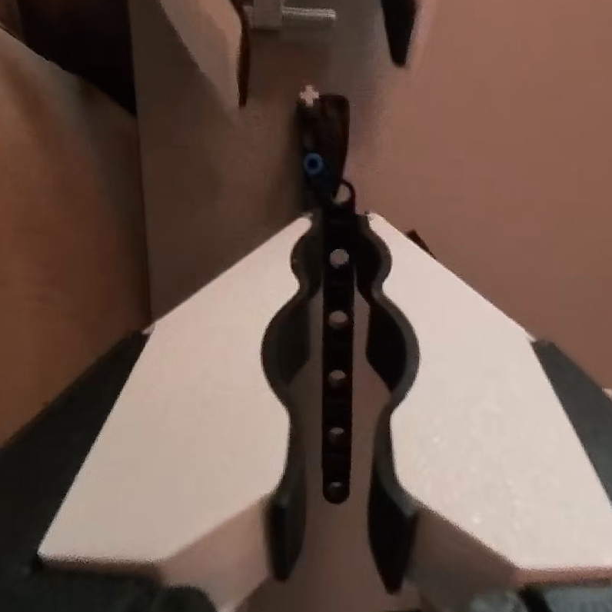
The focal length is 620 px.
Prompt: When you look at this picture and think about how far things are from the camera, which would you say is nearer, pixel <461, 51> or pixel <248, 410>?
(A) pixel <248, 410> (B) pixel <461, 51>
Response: A

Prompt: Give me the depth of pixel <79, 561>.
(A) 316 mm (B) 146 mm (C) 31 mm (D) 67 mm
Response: D

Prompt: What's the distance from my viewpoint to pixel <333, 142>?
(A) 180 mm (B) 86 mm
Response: A

